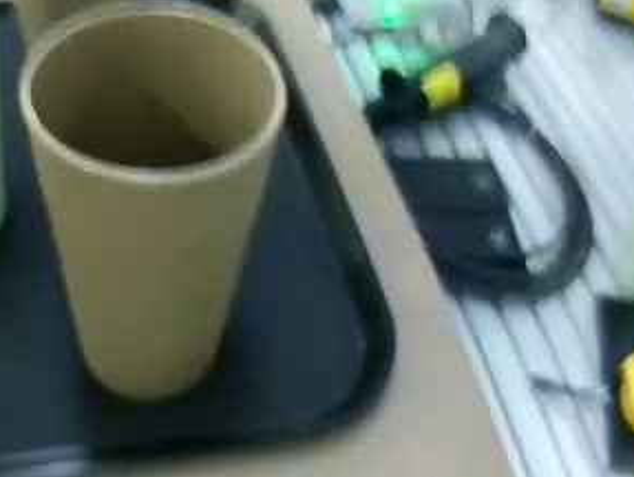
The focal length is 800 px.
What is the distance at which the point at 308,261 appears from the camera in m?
0.419

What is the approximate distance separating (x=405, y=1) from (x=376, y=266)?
0.474 m

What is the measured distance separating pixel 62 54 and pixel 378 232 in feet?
0.733

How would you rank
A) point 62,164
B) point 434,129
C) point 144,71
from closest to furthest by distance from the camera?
point 62,164, point 144,71, point 434,129

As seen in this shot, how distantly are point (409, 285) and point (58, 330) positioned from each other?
0.595ft

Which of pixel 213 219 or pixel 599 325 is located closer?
pixel 213 219

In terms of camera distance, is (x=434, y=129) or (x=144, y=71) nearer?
(x=144, y=71)

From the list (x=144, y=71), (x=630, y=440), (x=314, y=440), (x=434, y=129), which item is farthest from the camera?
(x=434, y=129)

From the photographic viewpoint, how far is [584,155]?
747 mm

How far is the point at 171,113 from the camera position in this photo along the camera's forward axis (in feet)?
1.008

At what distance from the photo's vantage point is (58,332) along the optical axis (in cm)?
36.7

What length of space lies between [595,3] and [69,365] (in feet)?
2.657

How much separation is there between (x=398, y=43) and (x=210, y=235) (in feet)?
1.901

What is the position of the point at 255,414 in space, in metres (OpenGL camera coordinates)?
(-0.027, -0.080, -0.360)

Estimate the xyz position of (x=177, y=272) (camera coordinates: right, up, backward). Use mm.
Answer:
(-47, -12, -270)

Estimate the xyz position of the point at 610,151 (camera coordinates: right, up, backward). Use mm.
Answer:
(291, 84, -756)

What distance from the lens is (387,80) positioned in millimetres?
694

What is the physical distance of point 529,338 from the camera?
59.9 cm

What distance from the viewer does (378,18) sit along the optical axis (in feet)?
2.658

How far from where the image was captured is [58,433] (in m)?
0.335

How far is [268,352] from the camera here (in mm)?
382

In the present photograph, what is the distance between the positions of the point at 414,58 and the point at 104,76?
0.542 m

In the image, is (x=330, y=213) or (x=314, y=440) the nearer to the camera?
(x=314, y=440)
